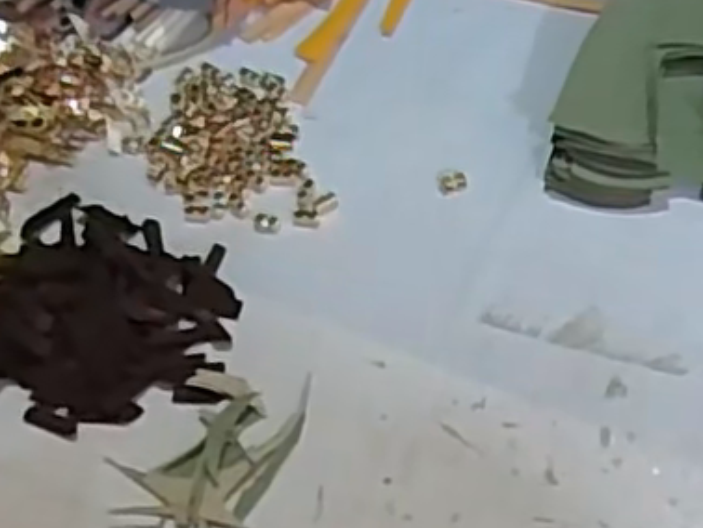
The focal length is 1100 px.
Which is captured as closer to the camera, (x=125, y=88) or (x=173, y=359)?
(x=173, y=359)

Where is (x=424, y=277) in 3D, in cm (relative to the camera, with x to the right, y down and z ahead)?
(4.5, 0.8, 66.6)

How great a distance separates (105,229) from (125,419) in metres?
0.128

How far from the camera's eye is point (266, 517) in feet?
1.976

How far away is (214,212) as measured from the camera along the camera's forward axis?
709 mm

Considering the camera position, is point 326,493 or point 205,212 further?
point 205,212

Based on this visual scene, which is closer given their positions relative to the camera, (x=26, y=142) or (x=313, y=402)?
(x=313, y=402)

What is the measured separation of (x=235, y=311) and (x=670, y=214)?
0.889ft

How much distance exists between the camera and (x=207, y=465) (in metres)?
0.617

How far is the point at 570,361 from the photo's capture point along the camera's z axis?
24.66 inches

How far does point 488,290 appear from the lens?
0.655 meters

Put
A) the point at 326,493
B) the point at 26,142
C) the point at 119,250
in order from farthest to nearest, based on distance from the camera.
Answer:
the point at 26,142
the point at 119,250
the point at 326,493

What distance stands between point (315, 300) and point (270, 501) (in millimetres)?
125

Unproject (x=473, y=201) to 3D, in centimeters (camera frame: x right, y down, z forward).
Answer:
(7.7, -3.9, 68.8)

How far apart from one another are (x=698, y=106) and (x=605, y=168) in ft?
0.252

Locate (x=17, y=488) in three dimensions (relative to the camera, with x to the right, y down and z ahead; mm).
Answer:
(-180, 121, 624)

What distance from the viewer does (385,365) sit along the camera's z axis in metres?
0.638

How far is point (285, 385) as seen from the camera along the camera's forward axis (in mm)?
642

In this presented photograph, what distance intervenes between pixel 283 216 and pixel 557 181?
0.568 feet

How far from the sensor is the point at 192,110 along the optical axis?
75.0 centimetres

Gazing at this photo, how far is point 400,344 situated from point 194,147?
0.202 meters

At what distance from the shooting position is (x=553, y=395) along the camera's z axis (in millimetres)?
617

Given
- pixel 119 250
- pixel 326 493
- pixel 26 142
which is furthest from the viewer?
pixel 26 142
